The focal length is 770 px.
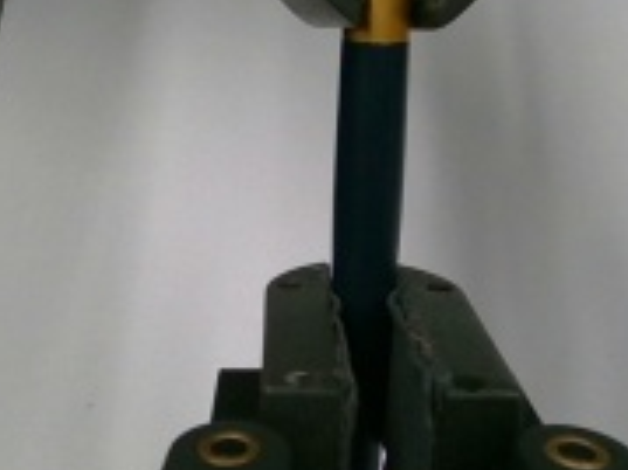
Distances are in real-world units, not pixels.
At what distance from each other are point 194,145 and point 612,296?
12.9 centimetres

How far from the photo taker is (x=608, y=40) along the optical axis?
10.53 inches

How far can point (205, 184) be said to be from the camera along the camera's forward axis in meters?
0.23

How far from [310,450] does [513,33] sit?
226 millimetres

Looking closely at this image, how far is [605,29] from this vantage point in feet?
0.89

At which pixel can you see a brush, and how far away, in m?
(370, 149), 0.081 m

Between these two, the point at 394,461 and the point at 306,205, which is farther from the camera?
the point at 306,205

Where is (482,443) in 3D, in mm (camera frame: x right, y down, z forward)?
(15, 19, 69)

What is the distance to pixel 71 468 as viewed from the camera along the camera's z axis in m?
0.18

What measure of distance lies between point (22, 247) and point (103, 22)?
0.09 metres

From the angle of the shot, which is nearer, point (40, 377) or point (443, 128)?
point (40, 377)

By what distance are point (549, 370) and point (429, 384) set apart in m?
0.14

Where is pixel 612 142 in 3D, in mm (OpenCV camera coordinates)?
(93, -29, 245)

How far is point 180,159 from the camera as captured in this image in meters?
0.23

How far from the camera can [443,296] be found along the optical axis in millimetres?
87

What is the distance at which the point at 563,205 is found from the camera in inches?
9.11

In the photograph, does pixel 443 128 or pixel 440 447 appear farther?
pixel 443 128

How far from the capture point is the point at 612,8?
27.5cm
